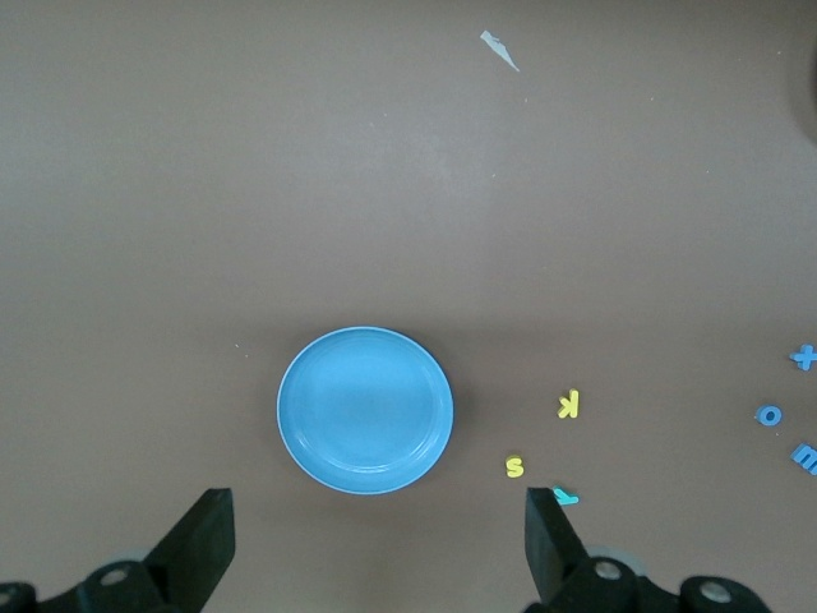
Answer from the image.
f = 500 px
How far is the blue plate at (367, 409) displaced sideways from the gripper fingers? 4.3 cm left
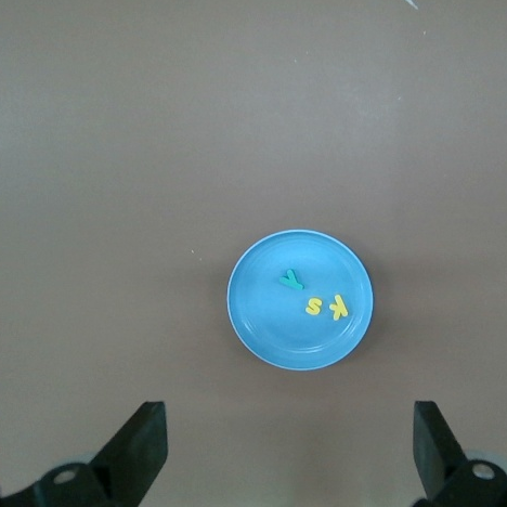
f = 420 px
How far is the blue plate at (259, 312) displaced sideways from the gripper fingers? 7.2 cm left
